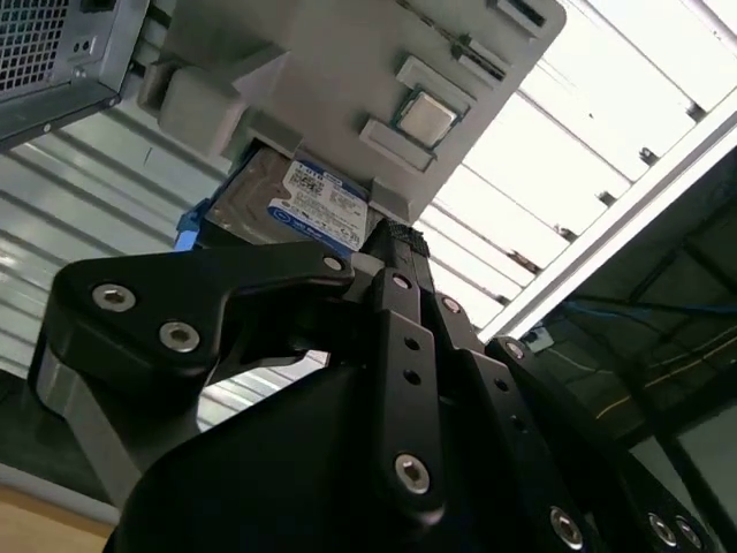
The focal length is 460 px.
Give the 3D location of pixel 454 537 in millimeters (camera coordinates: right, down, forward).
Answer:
(12, 37, 64)

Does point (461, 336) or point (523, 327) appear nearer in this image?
point (461, 336)

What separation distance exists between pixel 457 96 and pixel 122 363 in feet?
0.94

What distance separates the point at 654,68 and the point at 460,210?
16.1 cm

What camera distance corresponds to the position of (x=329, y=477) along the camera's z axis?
6.6 centimetres

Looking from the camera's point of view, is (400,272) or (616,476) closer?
(616,476)

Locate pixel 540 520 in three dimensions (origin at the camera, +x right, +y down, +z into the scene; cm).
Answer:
(2.5, 3.5, 6.4)

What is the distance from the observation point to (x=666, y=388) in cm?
151.3

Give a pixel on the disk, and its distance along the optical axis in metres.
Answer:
[248, 202], 0.236 metres

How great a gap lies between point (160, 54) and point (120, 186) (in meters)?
0.12

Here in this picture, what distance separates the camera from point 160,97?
0.30 meters

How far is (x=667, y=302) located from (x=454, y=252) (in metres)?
1.24

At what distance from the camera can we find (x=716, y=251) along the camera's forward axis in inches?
48.24

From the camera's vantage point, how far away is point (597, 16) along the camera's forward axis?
11.47 inches

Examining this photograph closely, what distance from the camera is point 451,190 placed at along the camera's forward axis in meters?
0.36

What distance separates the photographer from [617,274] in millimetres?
1291

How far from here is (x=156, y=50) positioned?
1.027 feet

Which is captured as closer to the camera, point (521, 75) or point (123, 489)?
point (123, 489)
